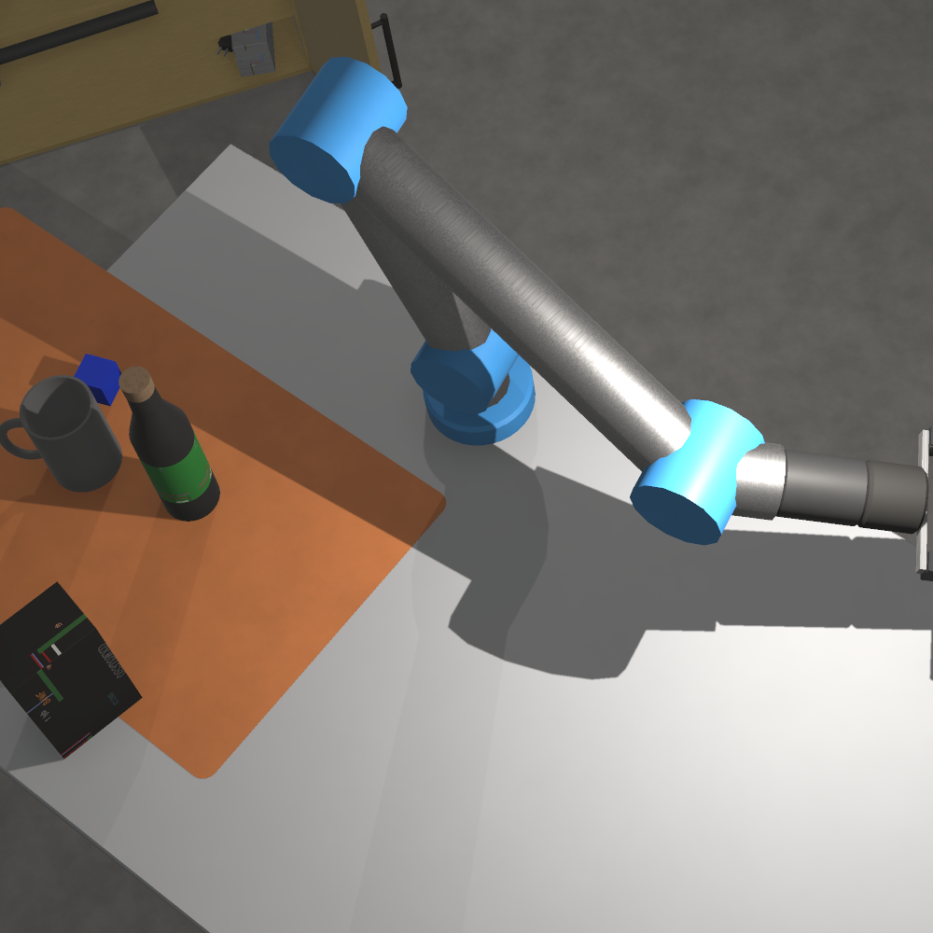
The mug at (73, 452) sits 1.98 metres from the camera.
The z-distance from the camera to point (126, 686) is 1.89 metres.
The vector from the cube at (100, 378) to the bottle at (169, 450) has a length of 0.22 metres.
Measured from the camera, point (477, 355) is 1.92 metres away.
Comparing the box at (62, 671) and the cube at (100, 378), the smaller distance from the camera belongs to the box.
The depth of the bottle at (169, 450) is 1.89 metres.
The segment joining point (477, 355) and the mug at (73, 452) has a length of 0.42 metres.
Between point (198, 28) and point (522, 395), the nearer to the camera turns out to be point (522, 395).
